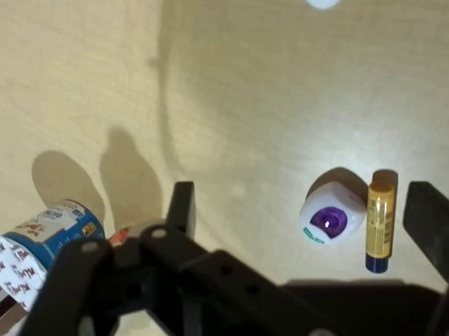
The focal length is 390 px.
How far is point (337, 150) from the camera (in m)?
0.269
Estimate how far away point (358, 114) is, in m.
0.252
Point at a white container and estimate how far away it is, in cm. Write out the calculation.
Location: (334, 209)
Edges: (311, 240), (350, 190)
Size in pixels = √((350 - 311)² + (240 - 190)²) = 63 px
Actual size ≈ 4.6 cm
Depth = focal length · actual size / size in pixels = 390 · 4.6 / 63 = 28.5 cm
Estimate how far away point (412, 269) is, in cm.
28.9
